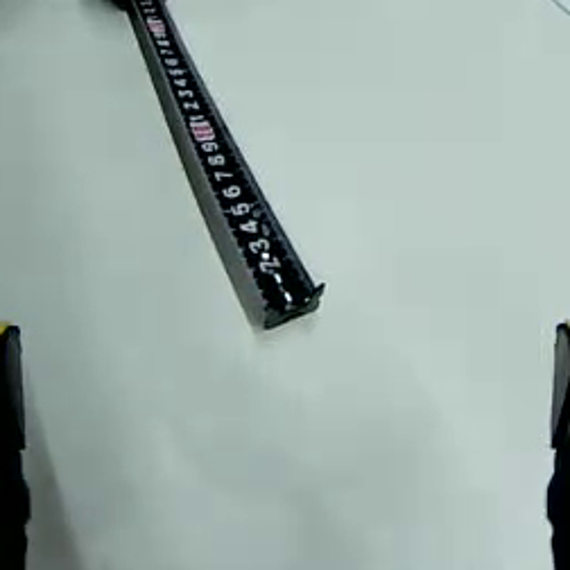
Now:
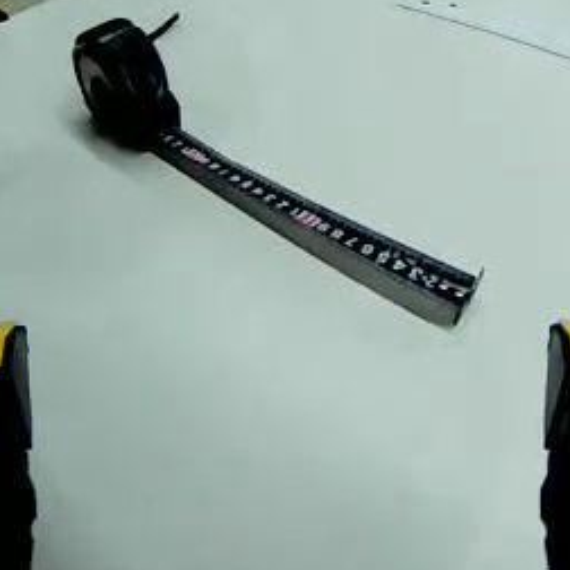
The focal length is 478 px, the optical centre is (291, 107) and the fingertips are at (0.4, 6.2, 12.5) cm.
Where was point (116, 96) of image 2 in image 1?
out of view
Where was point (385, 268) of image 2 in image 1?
[232, 224]
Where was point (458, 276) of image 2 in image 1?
[301, 276]
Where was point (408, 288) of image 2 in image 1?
[240, 259]
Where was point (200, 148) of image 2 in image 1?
[166, 21]
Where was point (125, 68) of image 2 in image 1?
out of view
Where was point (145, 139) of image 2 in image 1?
out of view
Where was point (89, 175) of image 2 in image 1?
[63, 13]
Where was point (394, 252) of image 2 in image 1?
[256, 209]
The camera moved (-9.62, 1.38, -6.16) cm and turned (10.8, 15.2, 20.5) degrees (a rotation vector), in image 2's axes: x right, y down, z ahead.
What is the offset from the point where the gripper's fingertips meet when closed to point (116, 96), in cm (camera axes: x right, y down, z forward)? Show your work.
In image 1: out of view, so can't triangulate
Estimated depth ≈ 32.3 cm
Right of the camera ≈ -12.4 cm
Down from the camera ≈ -0.8 cm
From the fingertips = (right, down, depth) - fingertips = (-12.4, -0.8, 32.3) - (0.4, 6.2, 12.5) = (-12.8, -7.0, 19.8) cm
Would closing now pinch that exact spot? no
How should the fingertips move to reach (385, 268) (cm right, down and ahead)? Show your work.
In image 1: (232, 224)
Lens distortion: small
Without the rotation = (232, 224) rotated by (-10.8, -15.2, -20.5) degrees = (159, 375)
Shift in x = 159 - 385 = -226 px
Pixels from centre = 159 - 291 = -132 px
Depth = (focal length · move right - pixels from centre · move ahead) / shift = (478 · (-9.62) - (-132) · (-6.16)) / (-226) = (-4598.36 - 813.12) / (-226) = -5411.48 / (-226) = 23.9 cm
Right of the camera ≈ 5.0 cm
Down from the camera ≈ 8.5 cm
From the fingertips = (right, down, depth) - fingertips = (5.0, 8.5, 23.9) - (0.4, 6.2, 12.5) = (4.6, 2.3, 11.4) cm
Would closing now pinch that exact spot? no
